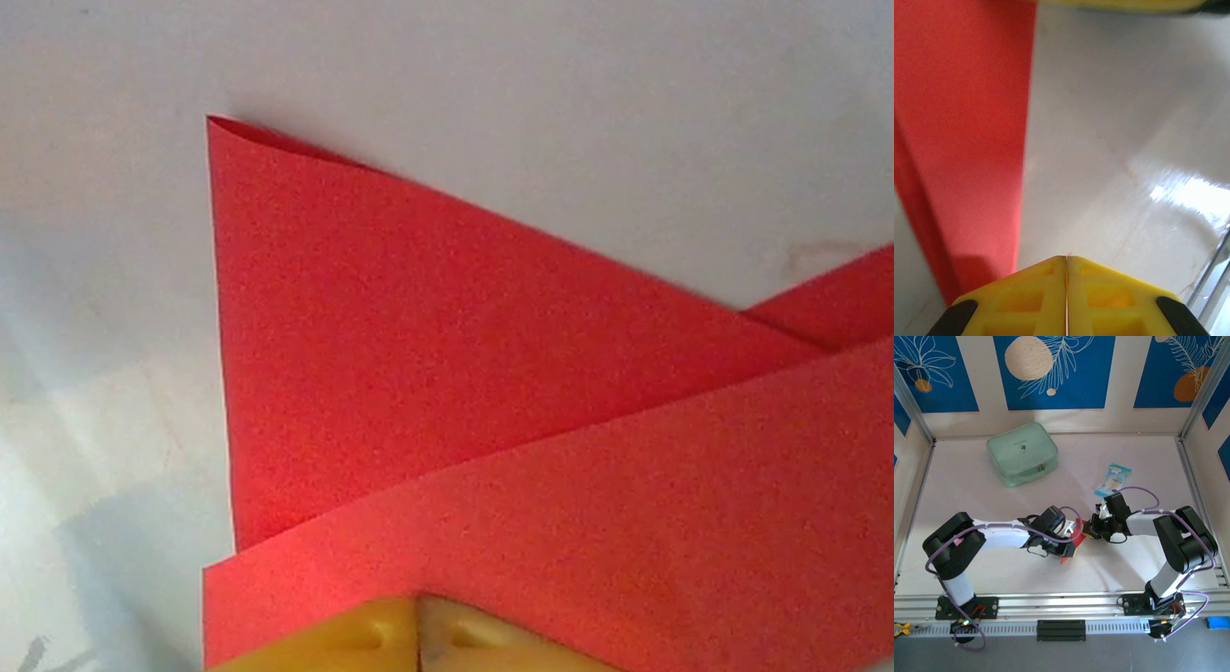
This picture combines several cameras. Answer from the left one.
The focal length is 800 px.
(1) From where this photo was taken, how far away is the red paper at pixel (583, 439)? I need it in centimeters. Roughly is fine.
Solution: 7 cm
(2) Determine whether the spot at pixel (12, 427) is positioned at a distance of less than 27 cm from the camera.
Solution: yes
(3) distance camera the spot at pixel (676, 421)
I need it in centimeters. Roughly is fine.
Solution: 6 cm
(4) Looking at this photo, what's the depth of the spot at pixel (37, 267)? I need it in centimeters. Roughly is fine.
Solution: 15 cm
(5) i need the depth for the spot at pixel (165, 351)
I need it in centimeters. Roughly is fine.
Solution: 12 cm
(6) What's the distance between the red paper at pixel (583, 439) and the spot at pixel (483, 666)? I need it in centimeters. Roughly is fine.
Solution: 2 cm
